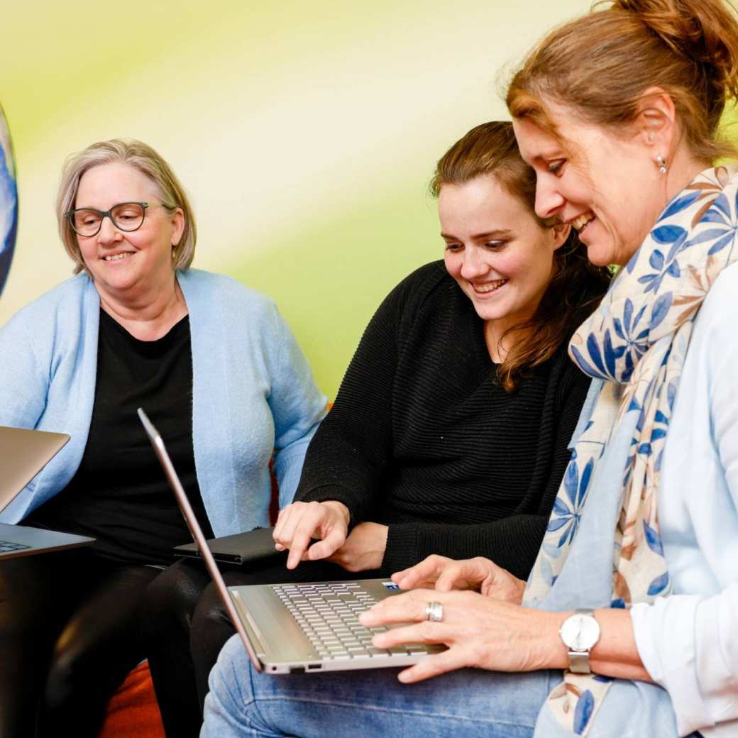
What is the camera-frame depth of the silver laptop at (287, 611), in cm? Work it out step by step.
Edges: (156, 454), (437, 648)
Real size across the view ≈ 36.1 cm
Size in the image = √((437 - 156)² + (648 - 454)²) = 341 px
Focal length ≈ 960 px
Distance = focal length × real size / size in the image = 960 × 36.1 / 341 = 101.6 cm
